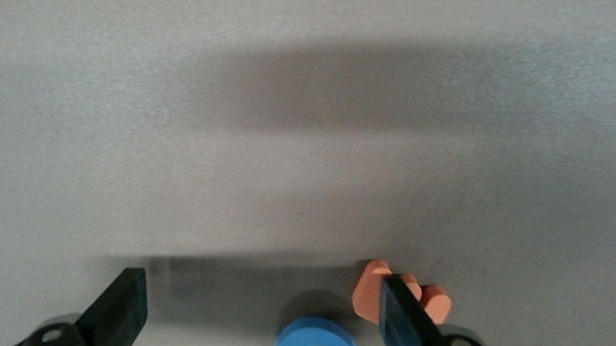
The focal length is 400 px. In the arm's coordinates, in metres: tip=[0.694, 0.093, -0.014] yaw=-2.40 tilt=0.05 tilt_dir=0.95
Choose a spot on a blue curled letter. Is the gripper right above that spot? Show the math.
Blue curled letter: pixel (321, 336)
Spot straight below the gripper: (263, 290)
Error right in the picture ~ 0.023 m
Error up in the picture ~ -0.010 m
Picture right, in the arm's axes = (cos(yaw), sin(yaw)) = (cos(-2.40), sin(-2.40)) = (-0.737, -0.675)
Picture up, in the arm's axes = (-sin(yaw), cos(yaw)) = (0.675, -0.737)
Move = error right * picture right + error up * picture up = 0.023 * (-0.737, -0.675) + (-0.010) * (0.675, -0.737) = (-0.024, -0.008) m
Goal = tip + move = (0.694, 0.093) + (-0.024, -0.008) = (0.670, 0.085) m
Length of the move = sqrt((-0.024)**2 + (-0.008)**2) = 0.025 m
Lined up (within 0.02 m)? 0.025 >= 0.02, so no
